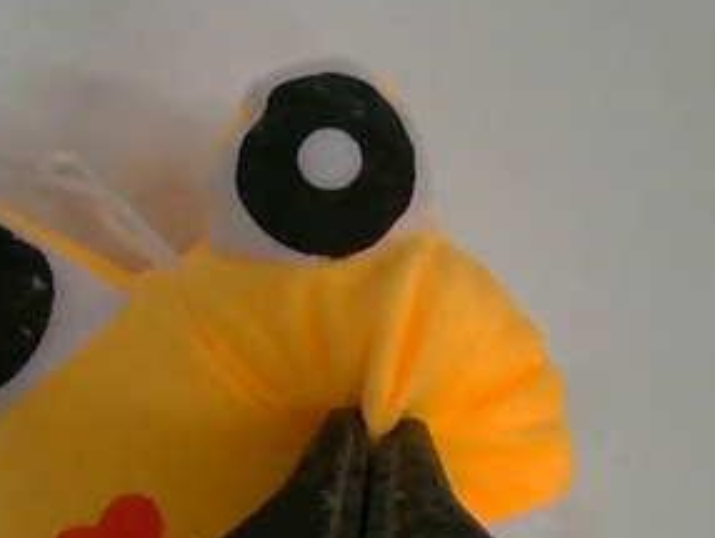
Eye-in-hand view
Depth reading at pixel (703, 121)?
27.1 cm.
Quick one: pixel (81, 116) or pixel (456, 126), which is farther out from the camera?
Pixel (456, 126).
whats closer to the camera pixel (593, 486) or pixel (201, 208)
Pixel (201, 208).
